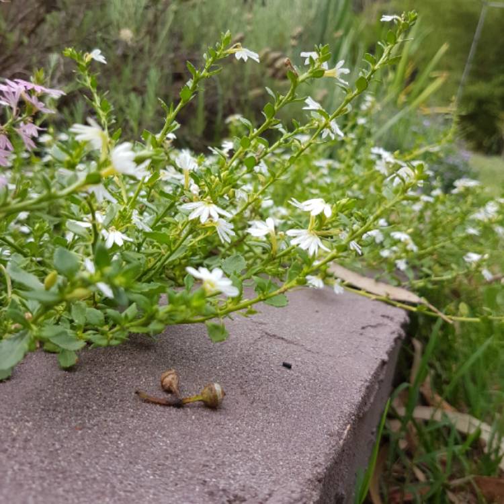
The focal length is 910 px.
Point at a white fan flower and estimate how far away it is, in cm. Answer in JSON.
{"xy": [214, 281], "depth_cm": 25.0}
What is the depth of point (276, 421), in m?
0.297
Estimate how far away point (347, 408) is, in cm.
31.6
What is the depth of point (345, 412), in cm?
31.3
